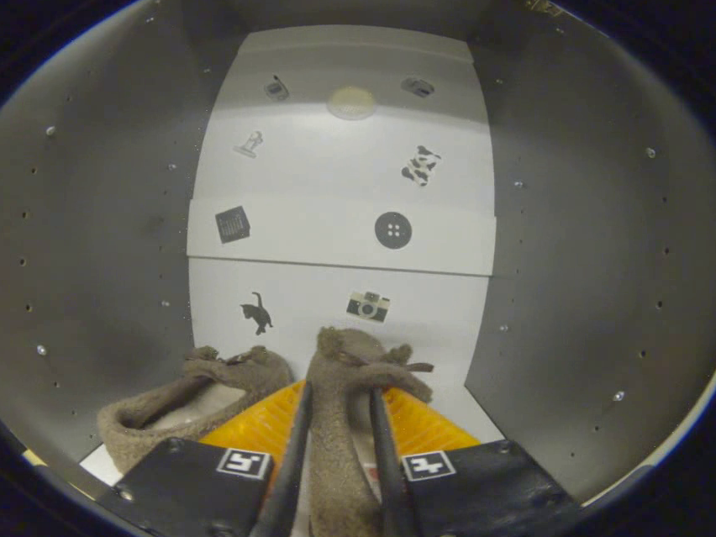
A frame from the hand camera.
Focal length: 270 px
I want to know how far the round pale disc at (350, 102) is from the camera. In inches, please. 10.1 in
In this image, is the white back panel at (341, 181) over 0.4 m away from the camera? nope
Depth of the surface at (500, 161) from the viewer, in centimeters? 25.4 cm
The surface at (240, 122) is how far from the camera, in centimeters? 25.1 cm
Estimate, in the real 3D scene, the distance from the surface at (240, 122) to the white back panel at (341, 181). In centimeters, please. 15.3 cm
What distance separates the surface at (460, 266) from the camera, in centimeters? 27.5 cm
